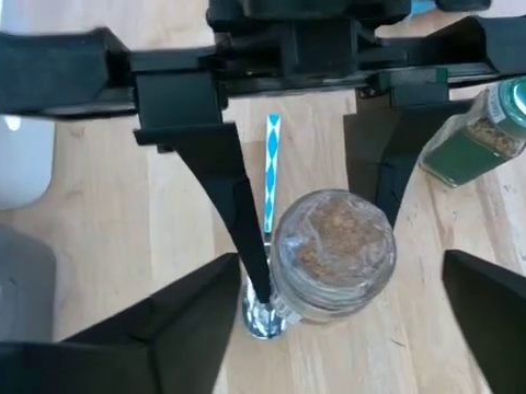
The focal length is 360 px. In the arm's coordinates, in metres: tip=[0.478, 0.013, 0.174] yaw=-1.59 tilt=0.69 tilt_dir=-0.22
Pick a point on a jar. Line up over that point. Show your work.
Jar: at (484, 136)
Going straight down, the gripper lands at: (339, 262)
Gap right in the picture ≈ 0.127 m
Gap up in the picture ≈ 0.101 m
Picture right, in the arm's axes = (cos(yaw), sin(yaw)) = (cos(-1.59), sin(-1.59)) = (-0.019, -1.000)
Picture up, in the arm's axes = (-sin(yaw), cos(yaw)) = (1.000, -0.019)
Move = gap right × picture right + gap up × picture up = 0.127 × (-0.019, -1.000) + 0.101 × (1.000, -0.019) = (0.099, -0.129) m
Goal = tip + move = (0.478, 0.013) + (0.099, -0.129) = (0.577, -0.116) m
Length of the move = √(0.099² + (-0.129)²) = 0.163 m
Already lined up (within 0.02 m)? 0.163 ≥ 0.02, so no
